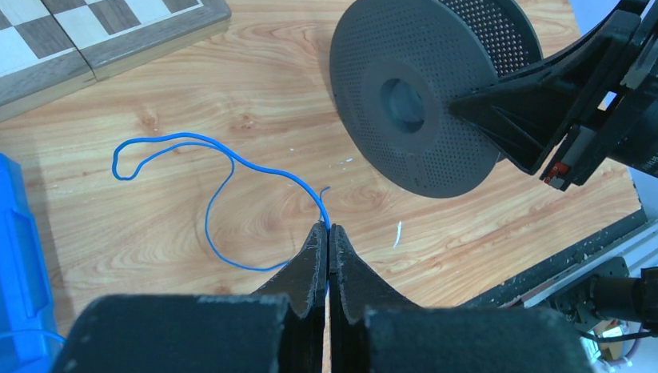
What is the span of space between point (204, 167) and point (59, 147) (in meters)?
0.12

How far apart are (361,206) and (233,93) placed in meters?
0.19

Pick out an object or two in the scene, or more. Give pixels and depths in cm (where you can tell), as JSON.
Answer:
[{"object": "cables", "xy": [178, 136]}, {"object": "blue bin", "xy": [10, 251], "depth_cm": 22.6}, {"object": "wooden table", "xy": [226, 83], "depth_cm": 36.4}]

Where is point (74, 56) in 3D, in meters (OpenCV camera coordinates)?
(-0.212, -0.109, 0.289)

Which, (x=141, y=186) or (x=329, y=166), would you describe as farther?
(x=329, y=166)

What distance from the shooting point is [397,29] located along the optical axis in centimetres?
27.4

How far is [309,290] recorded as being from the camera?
80mm

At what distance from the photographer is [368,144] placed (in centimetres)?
38.3

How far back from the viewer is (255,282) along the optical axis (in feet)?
1.11

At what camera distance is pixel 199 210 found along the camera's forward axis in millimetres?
330

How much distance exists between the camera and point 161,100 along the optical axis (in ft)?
1.10

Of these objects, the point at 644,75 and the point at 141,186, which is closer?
the point at 644,75

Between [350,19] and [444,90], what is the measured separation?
0.11 m

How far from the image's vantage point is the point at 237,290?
0.33 meters

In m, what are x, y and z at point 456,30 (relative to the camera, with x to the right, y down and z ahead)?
(0.090, -0.110, 0.242)

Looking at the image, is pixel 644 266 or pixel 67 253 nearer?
pixel 67 253

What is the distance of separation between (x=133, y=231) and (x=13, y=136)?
0.12m

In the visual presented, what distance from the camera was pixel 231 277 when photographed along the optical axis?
0.33 m
